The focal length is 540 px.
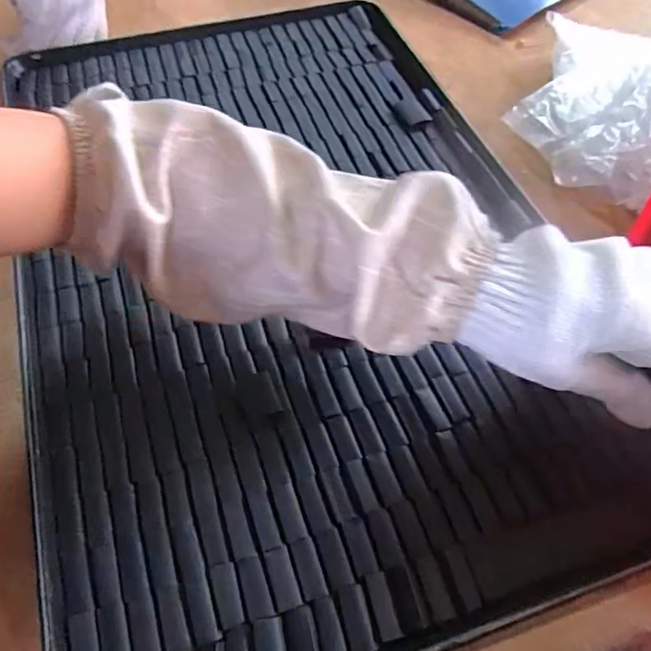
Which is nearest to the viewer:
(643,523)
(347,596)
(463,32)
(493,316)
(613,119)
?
(493,316)

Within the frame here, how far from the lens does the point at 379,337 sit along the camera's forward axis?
26.9cm

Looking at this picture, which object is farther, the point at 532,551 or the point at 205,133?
the point at 532,551

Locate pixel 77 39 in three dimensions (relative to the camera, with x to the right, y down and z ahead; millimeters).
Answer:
(-251, -289, 540)

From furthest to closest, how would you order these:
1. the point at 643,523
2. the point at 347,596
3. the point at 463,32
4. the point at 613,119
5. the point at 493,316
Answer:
the point at 463,32 → the point at 613,119 → the point at 643,523 → the point at 347,596 → the point at 493,316

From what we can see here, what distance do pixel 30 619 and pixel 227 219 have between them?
0.804 feet

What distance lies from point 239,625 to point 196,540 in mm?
51

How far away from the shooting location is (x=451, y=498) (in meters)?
0.322

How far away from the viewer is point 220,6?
25.13 inches

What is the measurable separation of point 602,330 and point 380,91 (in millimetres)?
365

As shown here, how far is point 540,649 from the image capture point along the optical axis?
0.898 ft

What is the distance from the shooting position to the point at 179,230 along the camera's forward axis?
0.926ft

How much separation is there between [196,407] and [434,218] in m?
0.189

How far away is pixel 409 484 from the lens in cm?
32.5

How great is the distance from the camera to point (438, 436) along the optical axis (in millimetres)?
342

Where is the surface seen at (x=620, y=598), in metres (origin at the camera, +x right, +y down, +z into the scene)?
(0.153, 0.142, 0.288)

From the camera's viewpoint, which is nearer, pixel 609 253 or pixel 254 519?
pixel 609 253

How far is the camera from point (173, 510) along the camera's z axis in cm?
31.1

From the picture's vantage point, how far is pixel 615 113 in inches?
19.10

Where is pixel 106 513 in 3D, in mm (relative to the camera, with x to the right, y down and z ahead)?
(-128, 109, 309)

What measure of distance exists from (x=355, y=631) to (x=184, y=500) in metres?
0.118

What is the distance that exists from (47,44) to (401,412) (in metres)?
0.503

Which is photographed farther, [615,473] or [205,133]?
[615,473]
